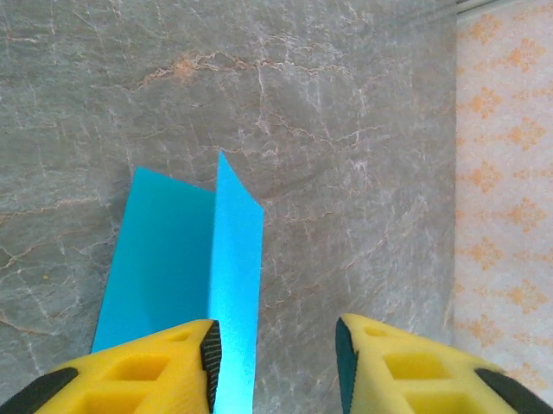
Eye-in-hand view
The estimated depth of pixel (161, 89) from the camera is 17.8 centimeters.
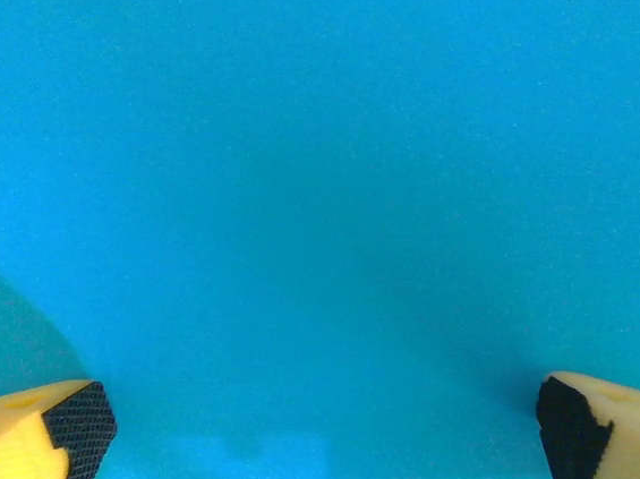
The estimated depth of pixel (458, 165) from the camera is 9.0 centimeters.
